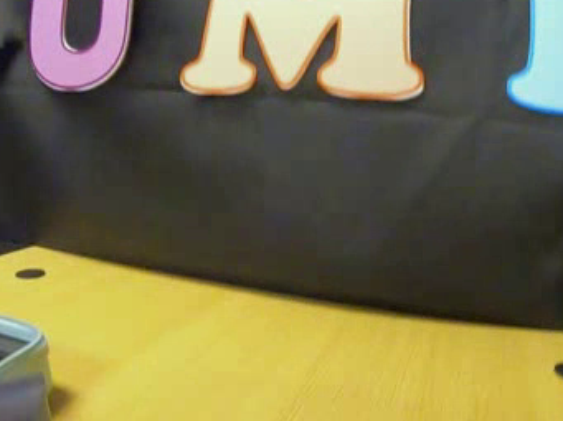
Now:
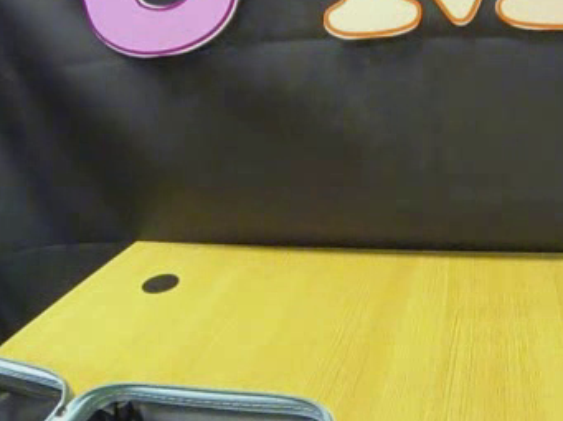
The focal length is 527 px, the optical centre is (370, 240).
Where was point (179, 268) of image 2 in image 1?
[49, 266]
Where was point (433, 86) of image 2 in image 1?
[259, 140]
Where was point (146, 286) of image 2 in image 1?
[18, 273]
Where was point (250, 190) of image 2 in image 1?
[112, 211]
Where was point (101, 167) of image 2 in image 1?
[15, 175]
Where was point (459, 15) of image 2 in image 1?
[285, 81]
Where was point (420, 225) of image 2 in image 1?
[235, 260]
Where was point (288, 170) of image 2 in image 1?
[141, 198]
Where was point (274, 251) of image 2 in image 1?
[125, 268]
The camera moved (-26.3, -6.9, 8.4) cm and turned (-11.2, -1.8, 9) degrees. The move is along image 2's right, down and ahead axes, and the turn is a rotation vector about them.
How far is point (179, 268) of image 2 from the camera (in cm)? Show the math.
Same point in image 1: (49, 266)
Lens distortion: too large to triangulate
Depth ≈ 76.4 cm
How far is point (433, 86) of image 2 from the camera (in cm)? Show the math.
Same point in image 1: (259, 140)
Lens distortion: too large to triangulate
Depth ≈ 63.9 cm
